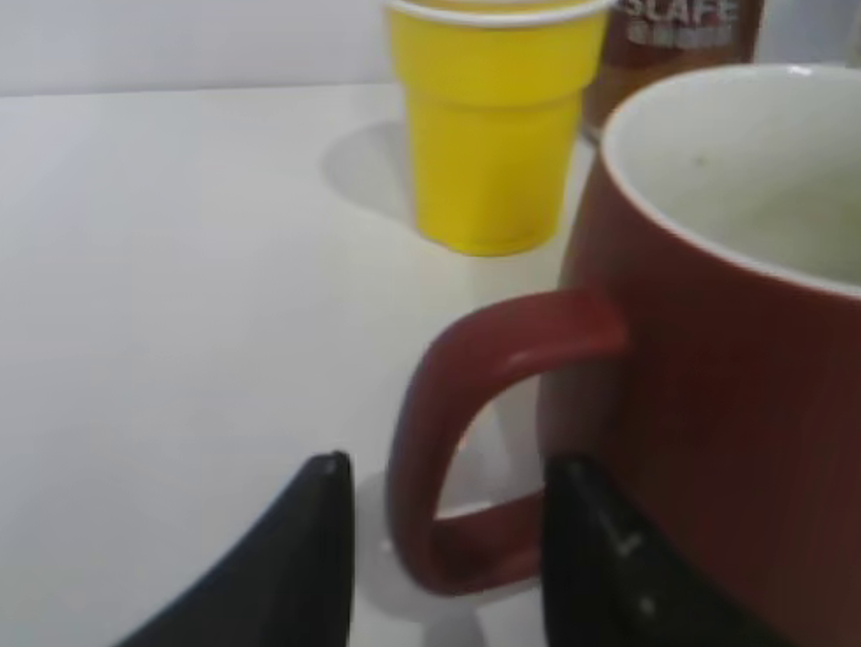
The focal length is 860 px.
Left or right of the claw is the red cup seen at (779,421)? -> Right
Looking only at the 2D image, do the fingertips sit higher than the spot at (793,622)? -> Yes
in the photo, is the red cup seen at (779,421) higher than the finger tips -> Yes
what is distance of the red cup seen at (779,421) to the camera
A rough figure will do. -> 12cm
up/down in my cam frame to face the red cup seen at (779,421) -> Up
